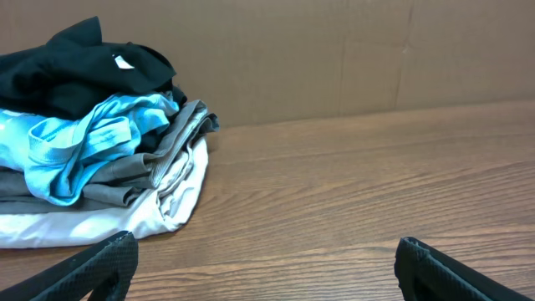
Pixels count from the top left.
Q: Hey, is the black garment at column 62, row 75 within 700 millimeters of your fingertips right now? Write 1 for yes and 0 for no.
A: 1
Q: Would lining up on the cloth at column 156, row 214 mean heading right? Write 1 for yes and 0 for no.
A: 0
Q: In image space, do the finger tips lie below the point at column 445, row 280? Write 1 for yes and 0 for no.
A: 0
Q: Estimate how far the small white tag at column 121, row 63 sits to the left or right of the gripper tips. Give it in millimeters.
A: left by 184
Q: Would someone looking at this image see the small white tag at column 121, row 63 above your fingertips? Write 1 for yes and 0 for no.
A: 1
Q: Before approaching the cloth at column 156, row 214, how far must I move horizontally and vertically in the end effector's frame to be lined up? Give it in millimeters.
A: left by 135 / down by 140
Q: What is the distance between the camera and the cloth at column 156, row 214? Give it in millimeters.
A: 326
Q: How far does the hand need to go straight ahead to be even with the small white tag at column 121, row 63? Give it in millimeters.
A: 280
